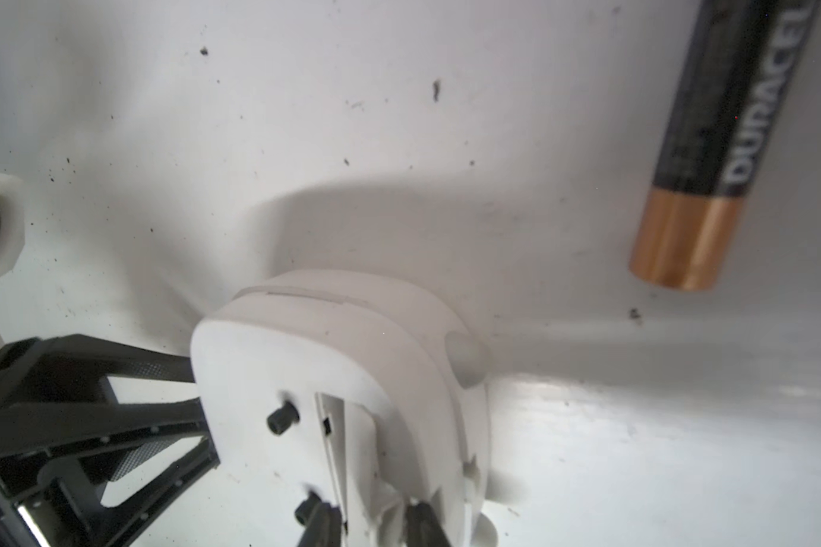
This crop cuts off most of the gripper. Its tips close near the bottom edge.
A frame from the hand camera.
- Does the robot need to move its hand up or down, as its camera sees things, to point at the black-and-copper battery at pixel x=733, y=122?
- up
- The black-and-copper battery at pixel x=733, y=122 left of the gripper?
- no
